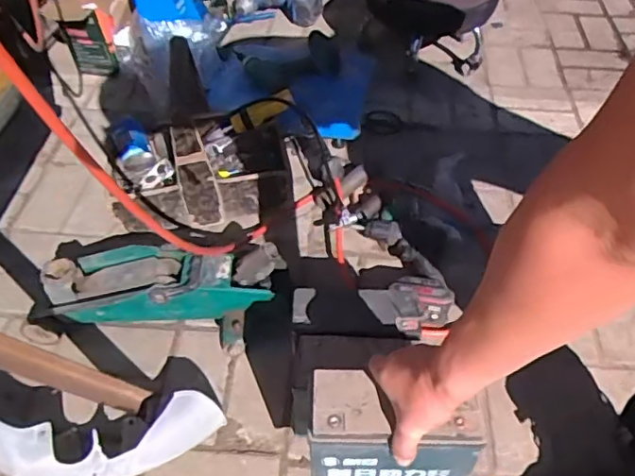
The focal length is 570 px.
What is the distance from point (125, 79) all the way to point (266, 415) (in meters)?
0.908

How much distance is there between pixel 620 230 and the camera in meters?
0.318

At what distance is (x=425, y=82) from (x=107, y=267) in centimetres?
90.3

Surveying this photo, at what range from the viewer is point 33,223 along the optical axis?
1.125 meters

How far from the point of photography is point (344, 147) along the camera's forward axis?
1238 millimetres

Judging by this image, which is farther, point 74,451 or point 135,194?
point 135,194

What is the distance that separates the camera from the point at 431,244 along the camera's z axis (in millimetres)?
1048

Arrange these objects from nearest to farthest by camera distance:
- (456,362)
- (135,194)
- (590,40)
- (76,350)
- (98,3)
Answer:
(456,362) → (76,350) → (135,194) → (98,3) → (590,40)

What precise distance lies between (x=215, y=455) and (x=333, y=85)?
862mm

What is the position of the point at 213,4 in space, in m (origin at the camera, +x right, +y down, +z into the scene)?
(-0.285, -0.638, 1.564)

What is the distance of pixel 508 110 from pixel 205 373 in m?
0.940

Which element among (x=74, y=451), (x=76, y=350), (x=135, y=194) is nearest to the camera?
(x=74, y=451)

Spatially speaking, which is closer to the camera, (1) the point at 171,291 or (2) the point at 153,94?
(1) the point at 171,291

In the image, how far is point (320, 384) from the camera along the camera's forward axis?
0.603 m

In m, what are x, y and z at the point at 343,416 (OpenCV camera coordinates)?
(0.026, 0.181, 0.578)

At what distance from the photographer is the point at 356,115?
1.305 meters

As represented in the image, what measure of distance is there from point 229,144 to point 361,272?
0.378 metres

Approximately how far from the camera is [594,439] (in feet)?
2.706

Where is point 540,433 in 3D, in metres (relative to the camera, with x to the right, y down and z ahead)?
(0.331, 0.289, 0.849)

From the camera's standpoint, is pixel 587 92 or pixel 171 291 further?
pixel 587 92

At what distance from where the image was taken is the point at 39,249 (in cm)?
108.8

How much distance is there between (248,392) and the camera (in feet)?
2.906

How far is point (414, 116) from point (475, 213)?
0.321 metres
